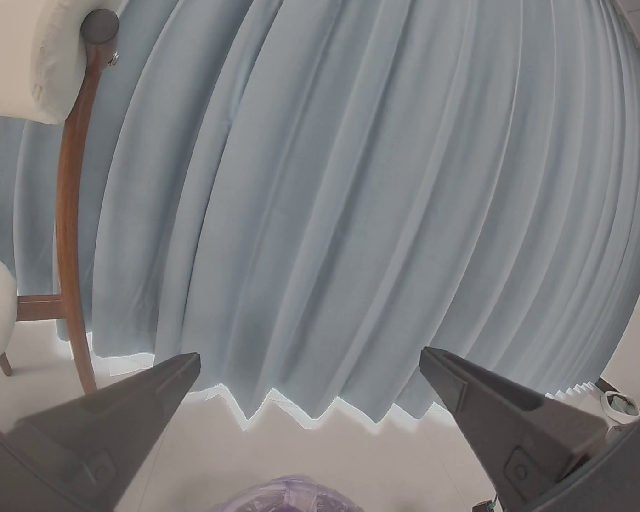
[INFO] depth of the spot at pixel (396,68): 0.440 metres
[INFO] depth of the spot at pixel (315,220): 0.419 metres
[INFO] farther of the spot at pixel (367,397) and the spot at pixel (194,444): the spot at pixel (367,397)
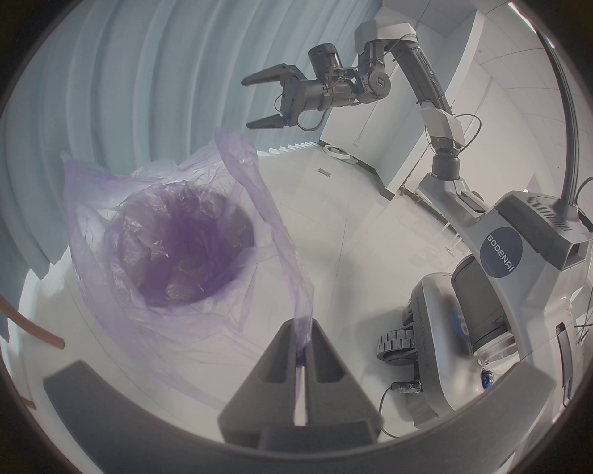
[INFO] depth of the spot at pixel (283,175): 0.987 metres
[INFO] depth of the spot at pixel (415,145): 1.162 metres
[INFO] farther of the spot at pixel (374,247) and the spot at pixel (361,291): the spot at pixel (374,247)
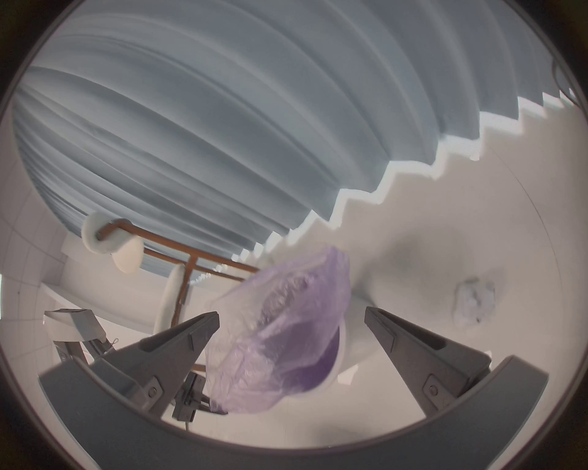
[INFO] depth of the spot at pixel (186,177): 0.471 metres
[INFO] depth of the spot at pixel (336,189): 0.567 metres
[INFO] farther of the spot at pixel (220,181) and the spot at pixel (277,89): the spot at pixel (220,181)
